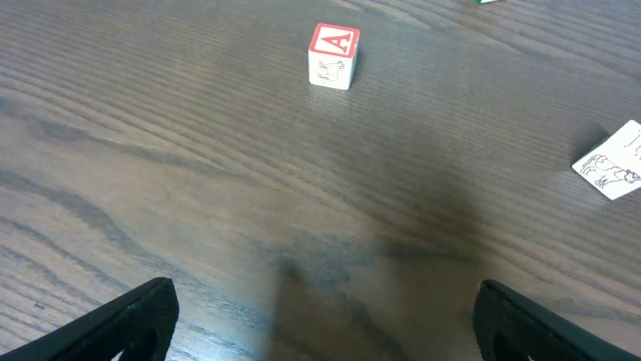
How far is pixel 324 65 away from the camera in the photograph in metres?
0.224

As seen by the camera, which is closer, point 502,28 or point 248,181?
point 248,181

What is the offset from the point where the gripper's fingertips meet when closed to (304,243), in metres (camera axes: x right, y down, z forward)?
(-0.010, 0.002, 0.093)

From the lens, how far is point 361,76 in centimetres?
24.7

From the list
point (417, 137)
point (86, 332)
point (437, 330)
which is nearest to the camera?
point (86, 332)

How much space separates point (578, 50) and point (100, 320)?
35.0cm

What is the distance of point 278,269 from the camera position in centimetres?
18.1

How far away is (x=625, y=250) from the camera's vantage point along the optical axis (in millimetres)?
190

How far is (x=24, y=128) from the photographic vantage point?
219 millimetres

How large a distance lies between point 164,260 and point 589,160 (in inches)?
10.32

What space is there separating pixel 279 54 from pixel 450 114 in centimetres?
13.7

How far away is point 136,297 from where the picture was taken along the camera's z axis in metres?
0.078

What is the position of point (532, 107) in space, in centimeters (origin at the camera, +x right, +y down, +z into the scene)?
(15.3, -5.4, 23.6)

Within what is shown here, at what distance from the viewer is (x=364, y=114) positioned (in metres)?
0.230

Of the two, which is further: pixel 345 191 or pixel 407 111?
pixel 407 111

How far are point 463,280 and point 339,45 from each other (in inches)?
6.52

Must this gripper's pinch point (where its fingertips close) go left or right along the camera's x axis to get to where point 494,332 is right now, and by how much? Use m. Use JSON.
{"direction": "right", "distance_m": 0.046}

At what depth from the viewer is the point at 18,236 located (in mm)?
187

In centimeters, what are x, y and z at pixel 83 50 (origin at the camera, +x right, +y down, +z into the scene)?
(-18.9, -10.3, 25.3)

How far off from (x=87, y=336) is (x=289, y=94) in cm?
19.9

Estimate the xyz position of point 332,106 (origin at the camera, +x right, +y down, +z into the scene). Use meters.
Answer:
(0.006, -0.053, 0.233)

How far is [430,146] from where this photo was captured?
0.219 metres

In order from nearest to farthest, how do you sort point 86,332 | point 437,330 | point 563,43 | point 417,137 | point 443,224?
point 86,332
point 437,330
point 443,224
point 417,137
point 563,43

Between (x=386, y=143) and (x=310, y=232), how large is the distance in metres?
0.079

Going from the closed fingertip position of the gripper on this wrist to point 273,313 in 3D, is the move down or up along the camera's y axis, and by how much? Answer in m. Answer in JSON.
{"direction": "down", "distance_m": 0.036}

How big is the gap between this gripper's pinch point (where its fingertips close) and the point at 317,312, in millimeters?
84

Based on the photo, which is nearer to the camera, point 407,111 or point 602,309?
point 602,309
